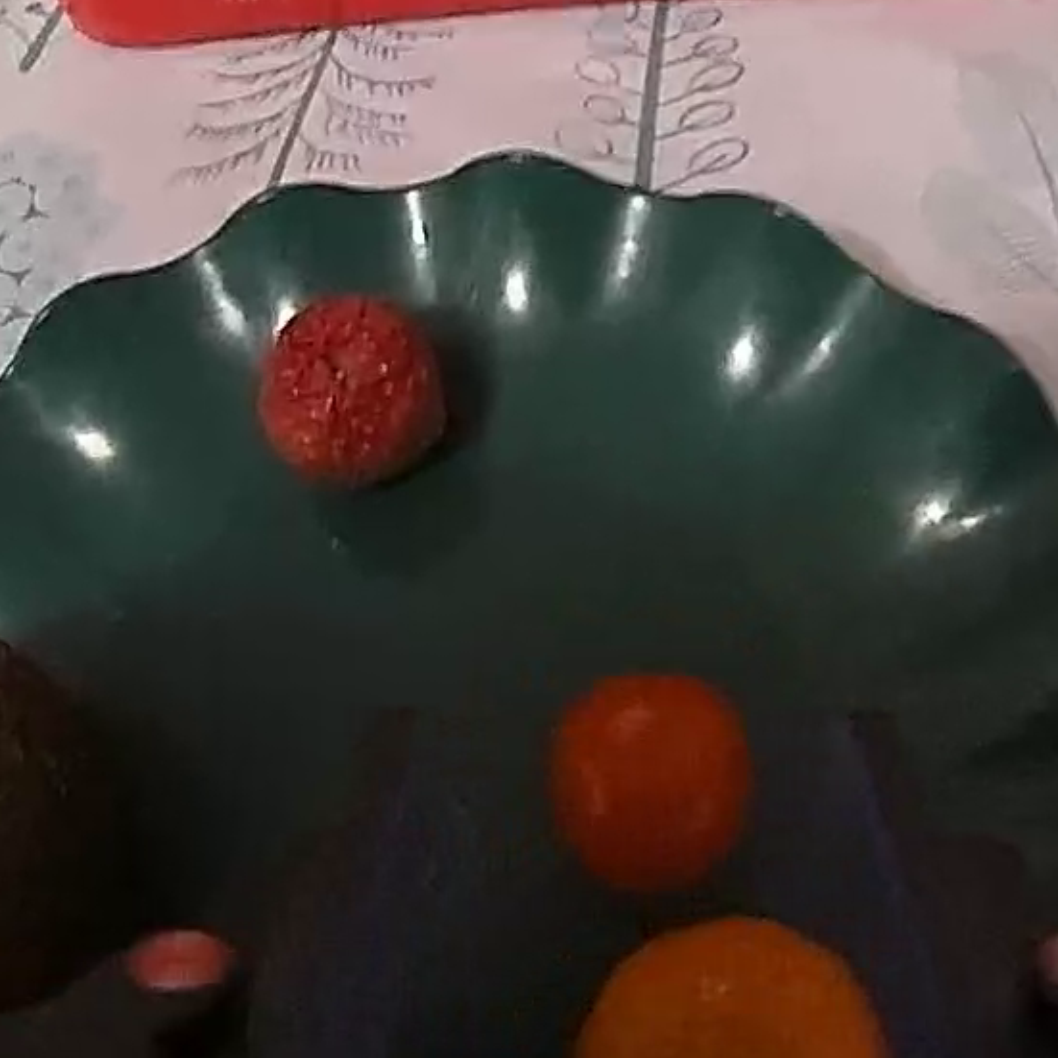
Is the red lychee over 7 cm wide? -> No.
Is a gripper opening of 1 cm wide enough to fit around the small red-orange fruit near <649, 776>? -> No.
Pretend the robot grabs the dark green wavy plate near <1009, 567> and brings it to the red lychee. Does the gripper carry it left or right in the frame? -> Left.
